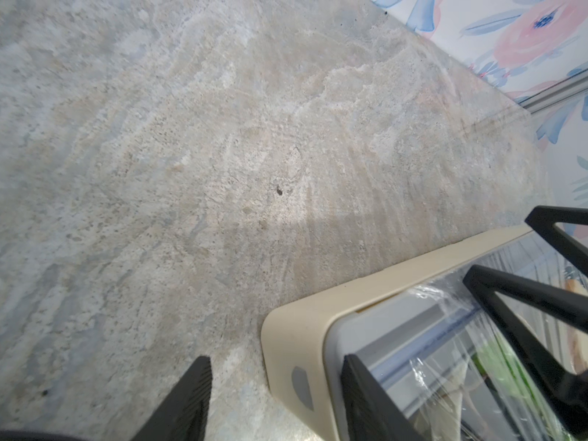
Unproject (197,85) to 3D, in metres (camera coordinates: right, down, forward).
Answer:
(-0.061, -0.079, 0.152)

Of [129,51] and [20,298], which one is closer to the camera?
[20,298]

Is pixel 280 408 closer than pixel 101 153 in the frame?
No

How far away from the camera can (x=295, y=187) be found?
178 mm

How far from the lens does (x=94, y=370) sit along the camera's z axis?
0.099 meters

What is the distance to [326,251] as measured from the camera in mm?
183

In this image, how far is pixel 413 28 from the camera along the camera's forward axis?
38.6cm

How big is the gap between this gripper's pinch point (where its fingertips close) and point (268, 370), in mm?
49

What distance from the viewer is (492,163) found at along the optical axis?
408 mm

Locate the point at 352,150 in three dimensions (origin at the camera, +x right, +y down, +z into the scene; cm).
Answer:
(5.1, -5.8, 22.3)

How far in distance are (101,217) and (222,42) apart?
0.134 meters

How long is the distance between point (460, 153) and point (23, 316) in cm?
43.5

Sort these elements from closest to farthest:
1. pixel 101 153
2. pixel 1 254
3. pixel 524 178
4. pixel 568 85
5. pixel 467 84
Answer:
pixel 1 254 → pixel 101 153 → pixel 467 84 → pixel 524 178 → pixel 568 85

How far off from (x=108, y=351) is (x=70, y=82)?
4.78 inches

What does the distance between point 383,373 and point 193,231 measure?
11.1cm

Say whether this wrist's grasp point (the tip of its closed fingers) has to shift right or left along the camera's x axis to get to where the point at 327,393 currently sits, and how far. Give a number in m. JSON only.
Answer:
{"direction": "right", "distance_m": 0.019}

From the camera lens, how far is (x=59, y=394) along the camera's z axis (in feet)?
0.299

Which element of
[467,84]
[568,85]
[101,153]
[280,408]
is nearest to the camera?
[101,153]

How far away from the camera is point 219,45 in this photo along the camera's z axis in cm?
16.7

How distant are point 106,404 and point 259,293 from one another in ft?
0.272

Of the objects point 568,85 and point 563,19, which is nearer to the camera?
point 563,19

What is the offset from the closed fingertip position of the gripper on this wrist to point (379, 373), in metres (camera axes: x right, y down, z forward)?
(0.041, 0.007, 0.009)

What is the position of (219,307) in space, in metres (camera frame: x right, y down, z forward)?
(-0.041, 0.045, 0.132)

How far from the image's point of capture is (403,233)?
24.0 cm

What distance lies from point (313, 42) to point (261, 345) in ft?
0.768

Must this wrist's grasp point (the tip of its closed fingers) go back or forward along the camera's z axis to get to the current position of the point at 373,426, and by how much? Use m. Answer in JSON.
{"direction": "back", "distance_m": 0.027}

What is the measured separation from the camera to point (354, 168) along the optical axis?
0.220 metres
